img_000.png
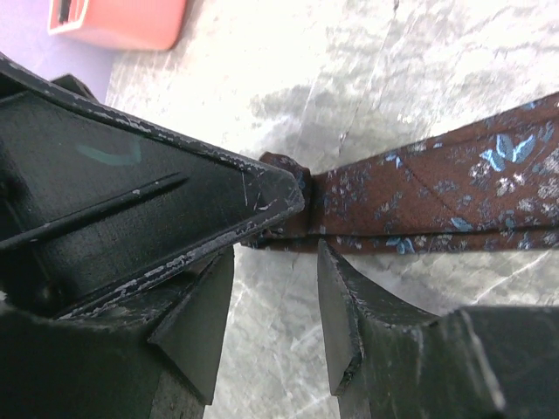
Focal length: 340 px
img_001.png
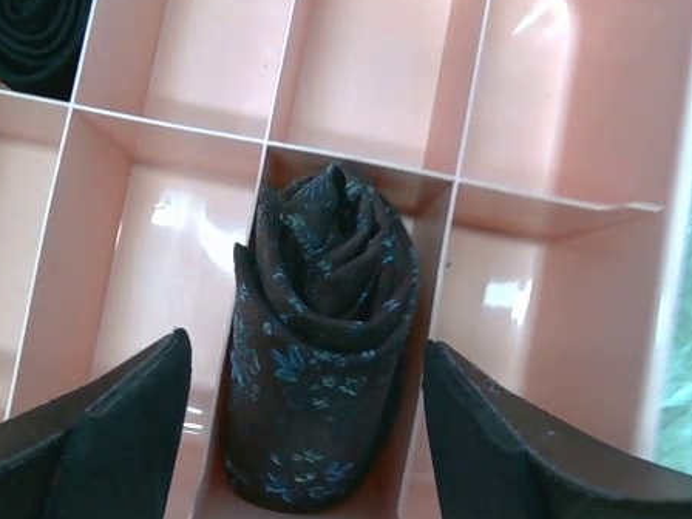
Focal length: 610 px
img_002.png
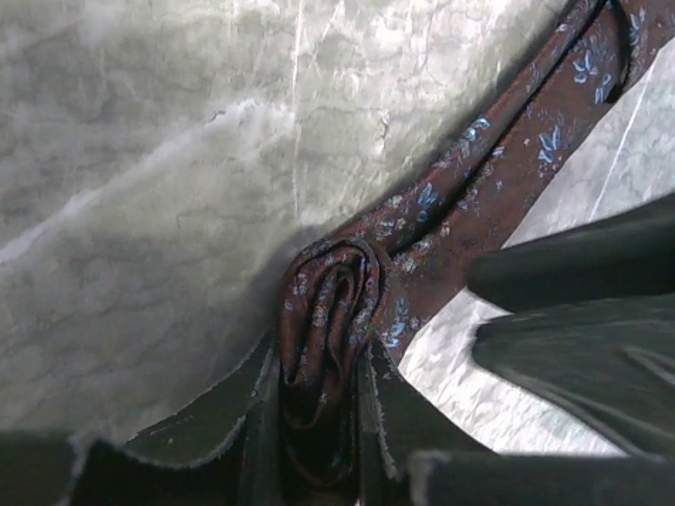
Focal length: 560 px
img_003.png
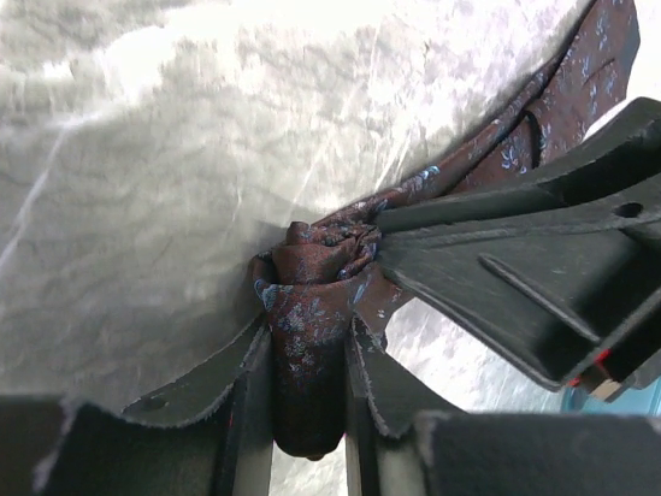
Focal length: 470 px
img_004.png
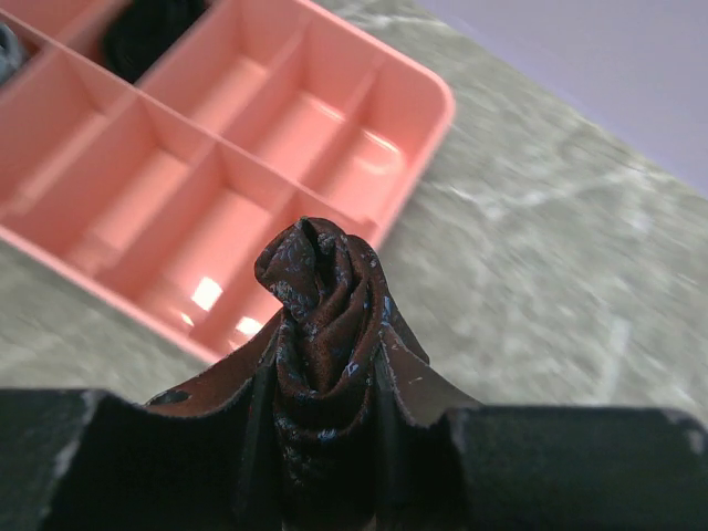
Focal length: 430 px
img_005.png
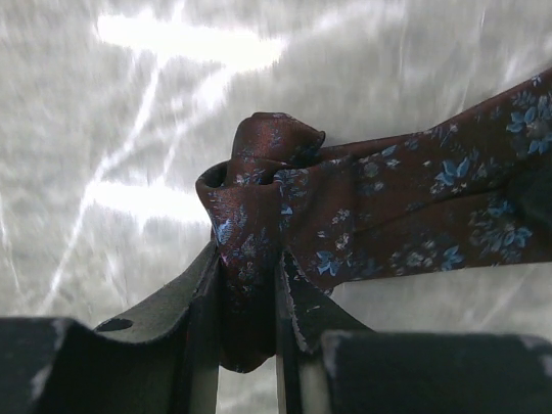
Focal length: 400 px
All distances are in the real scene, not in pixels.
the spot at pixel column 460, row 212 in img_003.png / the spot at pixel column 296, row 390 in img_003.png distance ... 3.8 inches.
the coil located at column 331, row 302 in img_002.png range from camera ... 5.5 inches.
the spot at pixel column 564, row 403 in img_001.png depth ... 8.4 inches.
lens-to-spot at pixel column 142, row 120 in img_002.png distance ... 4.4 inches.
